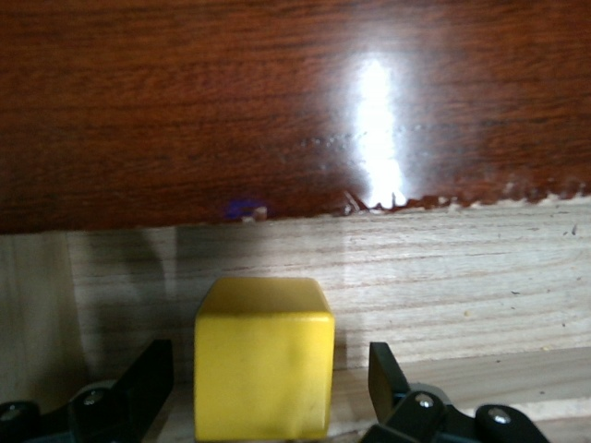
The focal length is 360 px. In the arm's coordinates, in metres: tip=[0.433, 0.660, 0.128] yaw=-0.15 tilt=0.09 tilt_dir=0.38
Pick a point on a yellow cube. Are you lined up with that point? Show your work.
Yellow cube: at (263, 329)
Spot straight below the gripper: (274, 352)
Offset right in the picture: about -0.004 m
Offset up in the picture: about 0.025 m
Picture right, in the arm's axes = (cos(yaw), sin(yaw)) = (cos(-0.15), sin(-0.15)) = (0.989, -0.149)
Picture up, in the arm's axes = (-sin(yaw), cos(yaw)) = (0.149, 0.989)
Move = offset right * picture right + offset up * picture up = -0.004 * (0.989, -0.149) + 0.025 * (0.149, 0.989) = (0.000, 0.025) m
Goal = tip + move = (0.433, 0.660) + (0.000, 0.025) = (0.433, 0.685) m
Distance to move = sqrt(0.000^2 + 0.025^2) = 0.025 m
Lined up (within 0.02 m)? 0.025 >= 0.02, so no
